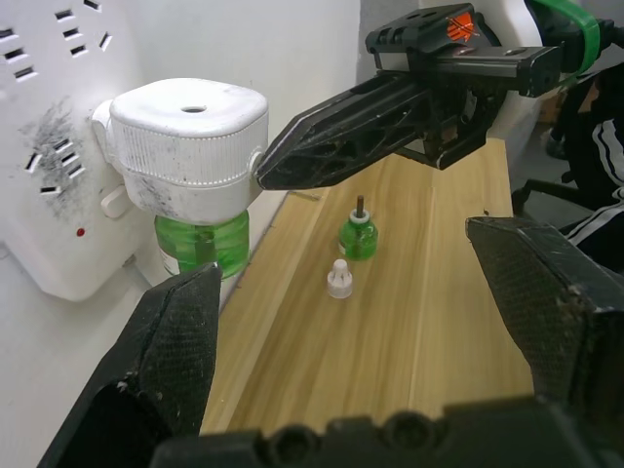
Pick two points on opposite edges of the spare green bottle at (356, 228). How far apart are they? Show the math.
Actual size ≈ 4.0 cm
Opposite edges: (339, 228), (376, 228)
Apparent size = 376 - 339 = 37 px
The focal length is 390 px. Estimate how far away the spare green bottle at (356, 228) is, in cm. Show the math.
Distance from the camera = focal length · actual size / apparent size = 390 · 4.0 / 37 = 42.2 cm
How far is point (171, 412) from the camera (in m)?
0.07
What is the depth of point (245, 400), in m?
0.31
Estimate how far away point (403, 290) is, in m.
0.40
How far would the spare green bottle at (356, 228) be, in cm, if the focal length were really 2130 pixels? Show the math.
Distance from the camera = focal length · actual size / apparent size = 2130 · 4.0 / 37 = 230.3 cm
